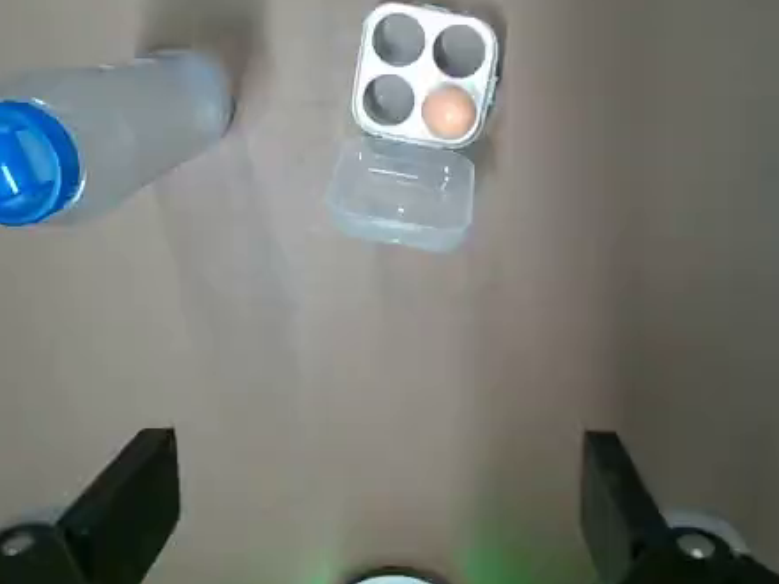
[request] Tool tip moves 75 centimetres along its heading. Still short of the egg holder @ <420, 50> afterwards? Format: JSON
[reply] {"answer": false}
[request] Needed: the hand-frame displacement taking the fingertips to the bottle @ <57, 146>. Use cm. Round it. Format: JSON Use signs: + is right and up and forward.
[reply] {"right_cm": -18, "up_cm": 6, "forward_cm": 20}
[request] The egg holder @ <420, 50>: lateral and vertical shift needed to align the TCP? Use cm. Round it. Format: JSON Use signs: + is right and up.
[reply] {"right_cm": 0, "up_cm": 13}
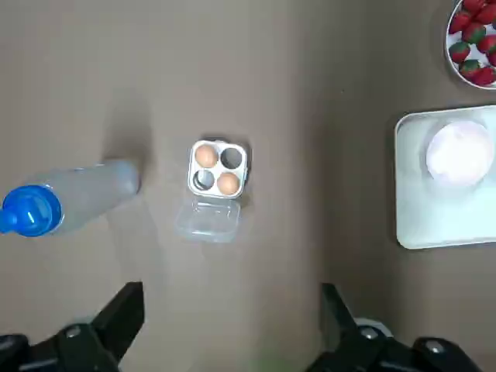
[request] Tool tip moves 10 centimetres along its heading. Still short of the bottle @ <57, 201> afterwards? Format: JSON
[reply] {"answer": true}
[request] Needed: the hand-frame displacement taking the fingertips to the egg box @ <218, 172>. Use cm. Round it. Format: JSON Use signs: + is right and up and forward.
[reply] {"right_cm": -6, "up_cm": 3, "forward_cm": 42}
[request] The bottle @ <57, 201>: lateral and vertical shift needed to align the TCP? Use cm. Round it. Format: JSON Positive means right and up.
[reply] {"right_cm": -24, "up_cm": 1}
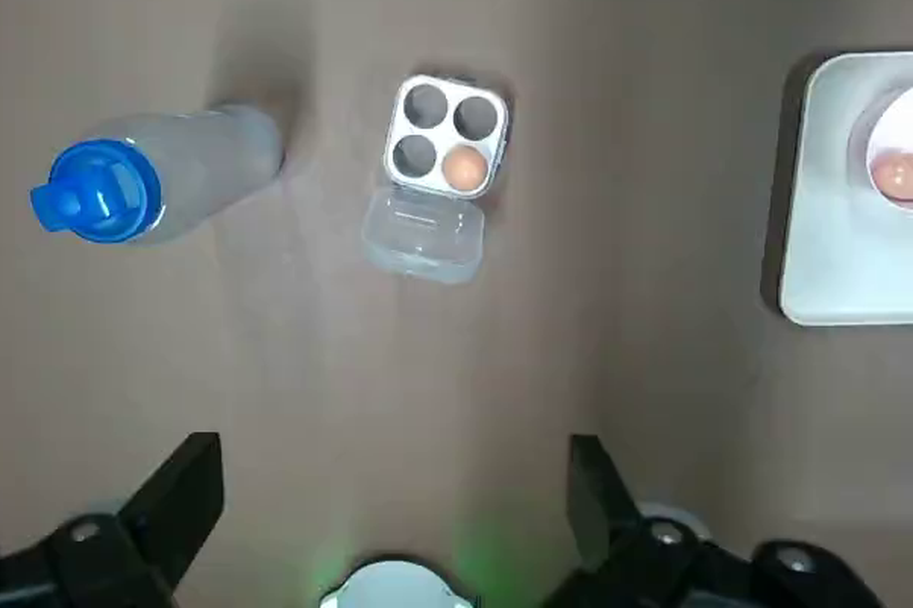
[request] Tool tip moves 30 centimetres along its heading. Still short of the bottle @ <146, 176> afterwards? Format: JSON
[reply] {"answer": false}
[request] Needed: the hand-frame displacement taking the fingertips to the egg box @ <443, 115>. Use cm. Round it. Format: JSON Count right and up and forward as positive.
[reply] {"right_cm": 1, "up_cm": 13, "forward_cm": 42}
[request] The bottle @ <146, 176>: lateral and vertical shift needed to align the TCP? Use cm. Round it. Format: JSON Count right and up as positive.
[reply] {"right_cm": -17, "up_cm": 7}
